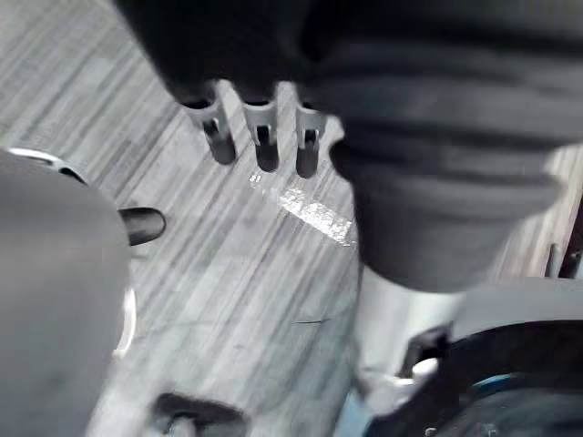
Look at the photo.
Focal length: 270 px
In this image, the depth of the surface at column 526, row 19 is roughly 7.1 centimeters.
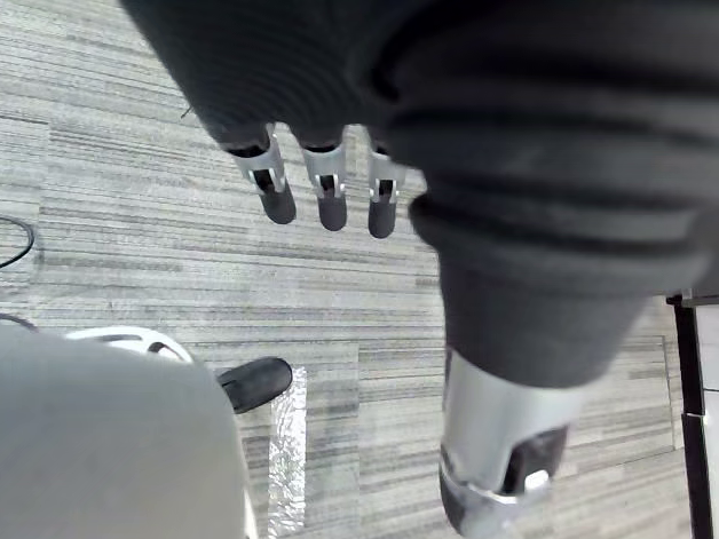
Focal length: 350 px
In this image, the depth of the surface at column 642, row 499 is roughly 79.0 centimeters.
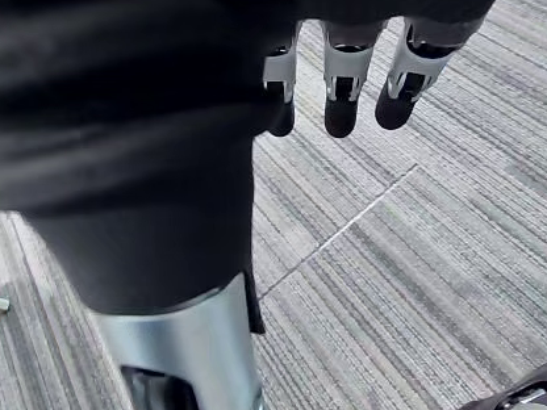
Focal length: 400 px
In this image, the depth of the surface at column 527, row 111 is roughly 50.2 centimeters.
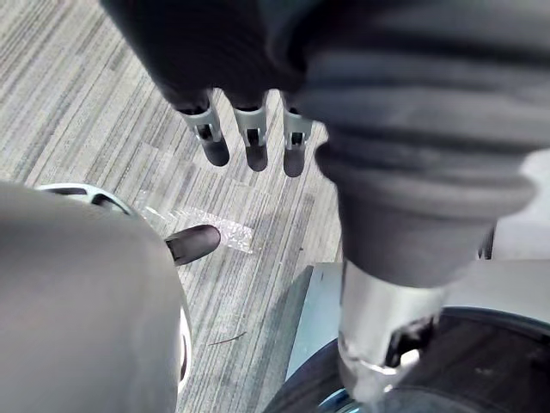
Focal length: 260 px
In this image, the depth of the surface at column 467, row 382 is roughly 20.8 centimeters.
